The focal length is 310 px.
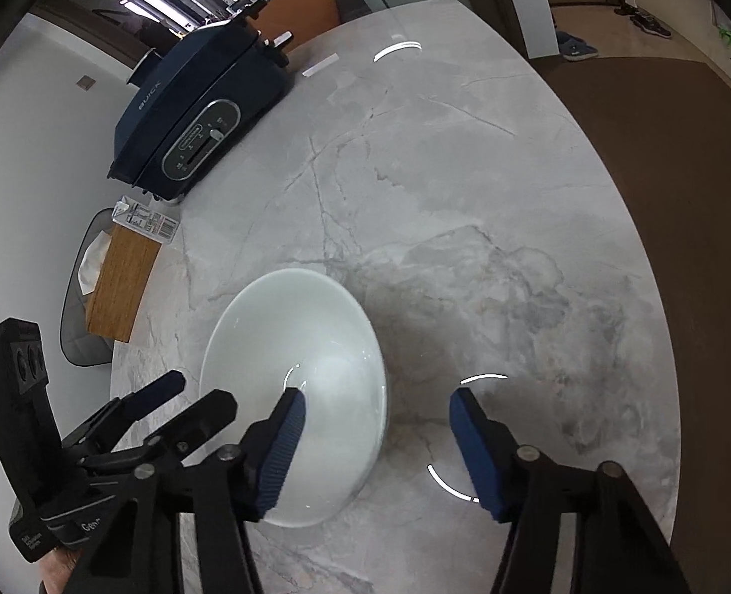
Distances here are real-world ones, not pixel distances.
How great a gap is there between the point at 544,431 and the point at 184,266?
396 millimetres

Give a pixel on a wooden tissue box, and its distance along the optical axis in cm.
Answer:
[119,279], 38.1 cm

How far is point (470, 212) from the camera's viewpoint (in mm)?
163

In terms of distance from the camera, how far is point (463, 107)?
19.2cm

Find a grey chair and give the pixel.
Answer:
[74,329]

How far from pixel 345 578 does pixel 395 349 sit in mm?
150

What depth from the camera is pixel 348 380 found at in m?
0.16

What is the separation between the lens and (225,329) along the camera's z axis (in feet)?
0.51

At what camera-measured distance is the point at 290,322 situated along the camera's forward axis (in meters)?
0.16

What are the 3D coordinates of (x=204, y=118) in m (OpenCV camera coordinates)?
(-0.216, -0.242, 0.318)

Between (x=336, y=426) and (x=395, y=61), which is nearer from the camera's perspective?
(x=336, y=426)

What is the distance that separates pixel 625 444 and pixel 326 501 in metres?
0.14

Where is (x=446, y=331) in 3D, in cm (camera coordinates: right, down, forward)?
(4.1, 1.7, 15.1)

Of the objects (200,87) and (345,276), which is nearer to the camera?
(345,276)

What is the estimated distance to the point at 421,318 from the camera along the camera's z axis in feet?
0.53

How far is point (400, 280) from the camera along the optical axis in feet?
0.57

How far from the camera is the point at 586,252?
0.405ft

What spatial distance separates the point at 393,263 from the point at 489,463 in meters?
0.13

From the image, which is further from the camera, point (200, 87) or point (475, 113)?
point (200, 87)
